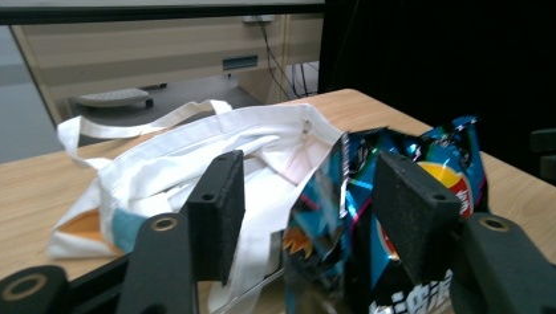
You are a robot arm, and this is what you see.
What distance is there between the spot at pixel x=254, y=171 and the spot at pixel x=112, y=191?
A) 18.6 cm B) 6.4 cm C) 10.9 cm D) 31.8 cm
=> A
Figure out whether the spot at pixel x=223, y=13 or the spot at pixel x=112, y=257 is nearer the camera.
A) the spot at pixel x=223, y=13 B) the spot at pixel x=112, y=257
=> B
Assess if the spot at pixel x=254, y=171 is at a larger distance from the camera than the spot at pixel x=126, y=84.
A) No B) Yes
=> A
